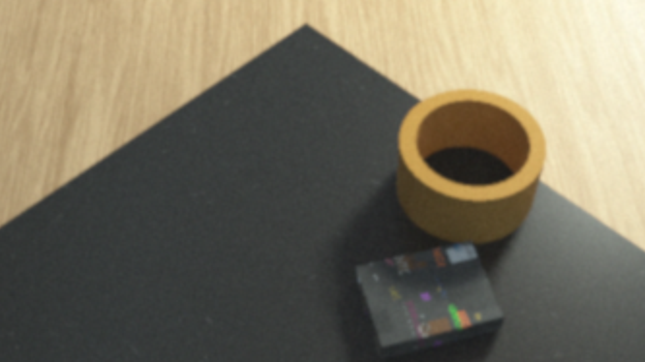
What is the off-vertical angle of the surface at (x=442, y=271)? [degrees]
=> 90
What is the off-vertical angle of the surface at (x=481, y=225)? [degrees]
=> 0
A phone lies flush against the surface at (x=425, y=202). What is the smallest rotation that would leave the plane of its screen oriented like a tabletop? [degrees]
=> 90
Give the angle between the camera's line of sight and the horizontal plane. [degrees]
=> 51
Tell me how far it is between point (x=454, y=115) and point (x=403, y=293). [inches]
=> 5.5
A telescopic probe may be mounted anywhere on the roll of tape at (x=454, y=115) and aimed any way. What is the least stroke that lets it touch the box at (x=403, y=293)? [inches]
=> 0.3
